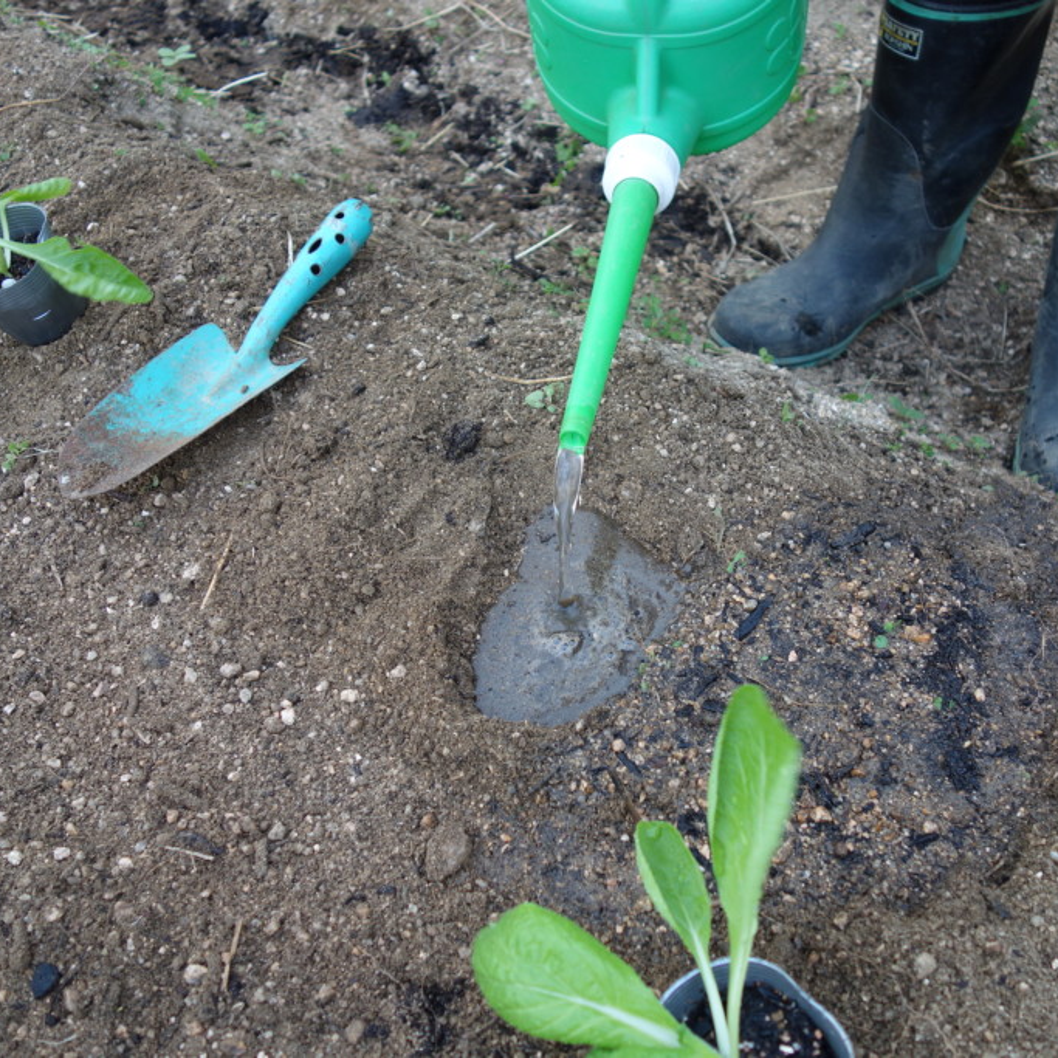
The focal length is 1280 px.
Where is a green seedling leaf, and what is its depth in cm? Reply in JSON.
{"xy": [748, 817], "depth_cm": 54.2}
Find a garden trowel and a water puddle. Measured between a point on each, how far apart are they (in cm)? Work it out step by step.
Garden trowel: at (203, 374), depth ≈ 90.9 cm
Water puddle: at (575, 634), depth ≈ 84.4 cm
Difference across the image ≈ 31.9 cm
Depth difference = 90.9 - 84.4 = 6.5 cm
Total distance = √(difference across the image² + depth difference²) = √(31.9² + 6.5²) = 32.6 cm
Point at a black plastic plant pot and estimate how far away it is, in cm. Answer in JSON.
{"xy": [24, 293], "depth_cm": 90.9}
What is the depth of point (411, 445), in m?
0.90
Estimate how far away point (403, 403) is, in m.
0.92
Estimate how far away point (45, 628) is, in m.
0.84
